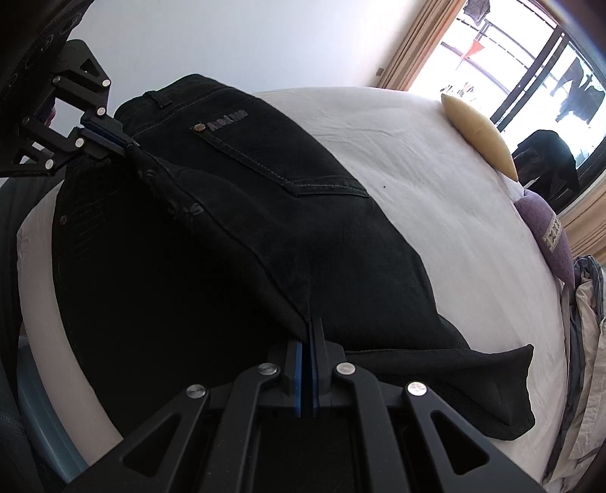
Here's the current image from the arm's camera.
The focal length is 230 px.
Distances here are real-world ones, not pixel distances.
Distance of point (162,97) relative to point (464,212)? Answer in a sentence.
The vector from point (464,212) to point (162,97) has a length of 43.8 centimeters.
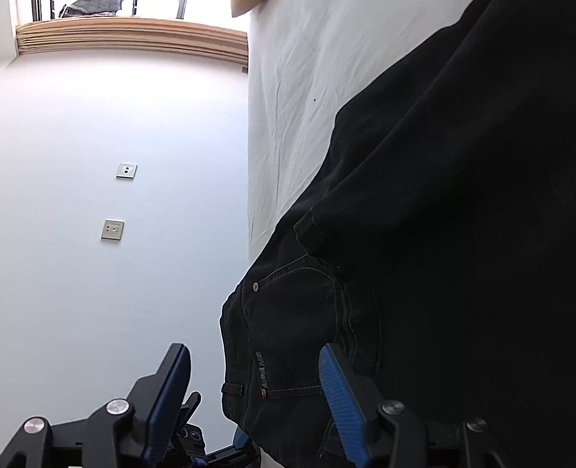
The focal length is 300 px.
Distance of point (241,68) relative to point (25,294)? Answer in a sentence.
The vector from point (25,294) to point (241,68) has a length of 222.1 centimeters.
